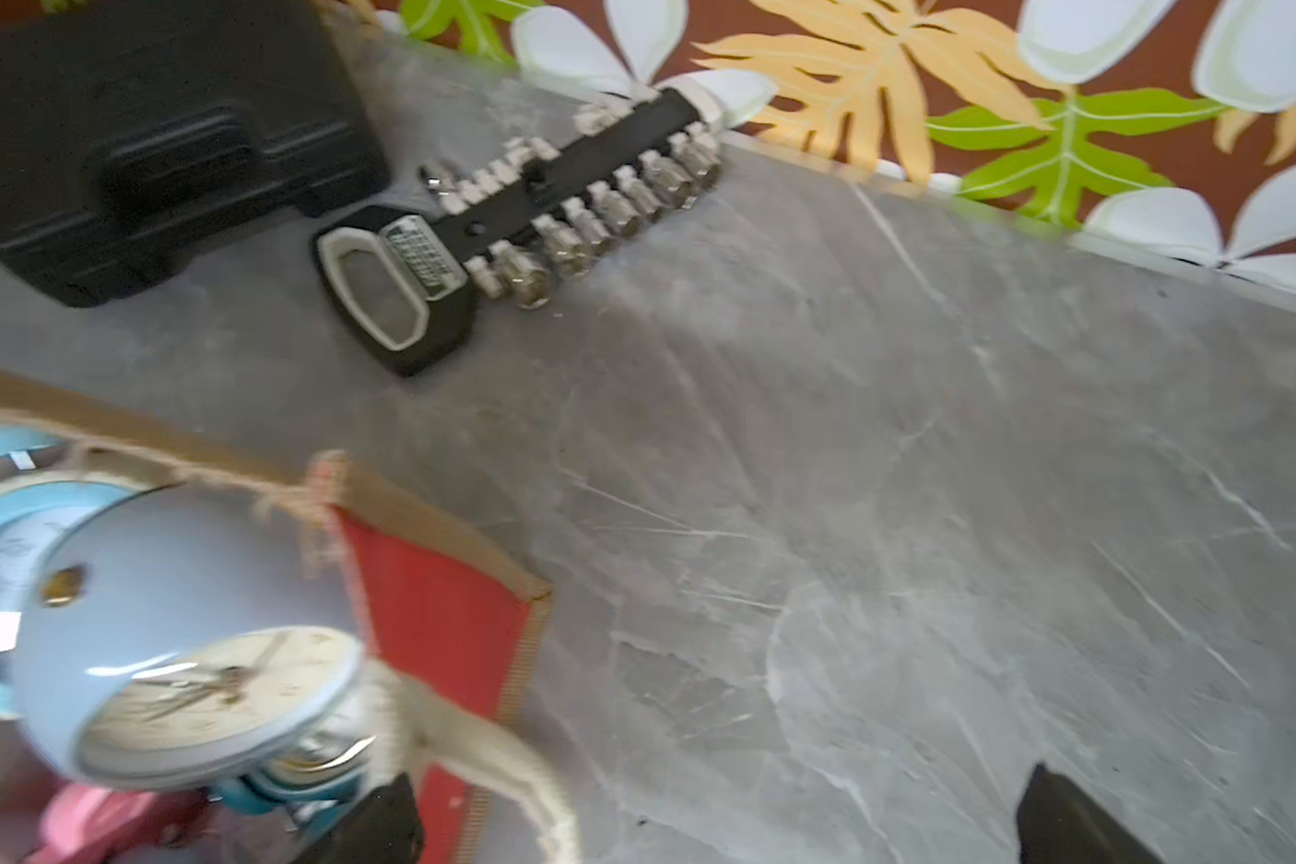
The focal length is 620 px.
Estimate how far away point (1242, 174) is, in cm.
44.7
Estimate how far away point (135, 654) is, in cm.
15.5
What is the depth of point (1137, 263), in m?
0.505
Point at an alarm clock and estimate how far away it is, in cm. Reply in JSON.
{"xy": [187, 650], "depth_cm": 15.9}
